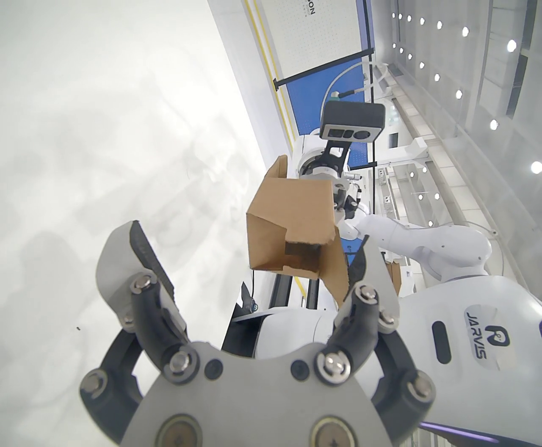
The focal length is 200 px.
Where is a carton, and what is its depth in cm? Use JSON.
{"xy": [292, 220], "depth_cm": 18.4}
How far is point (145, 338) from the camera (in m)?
0.059
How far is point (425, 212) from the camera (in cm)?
472.6
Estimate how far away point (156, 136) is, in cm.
30.4
